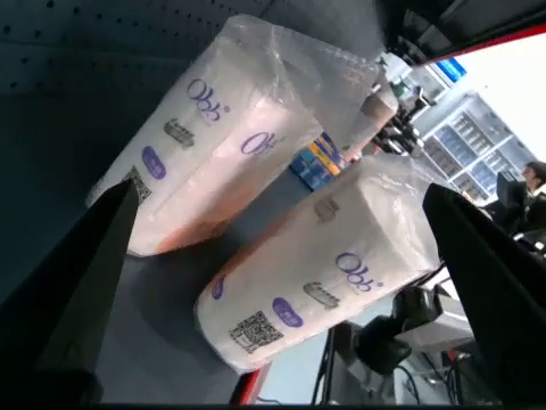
is pixel <269, 243> further away than 40 cm from cam
No.
Is pixel <35, 73> or is the back pack at <200, 149> the farther one from the camera?
pixel <35, 73>
Given 30 cm, is pixel <523, 213> nearer the camera than that?
No.
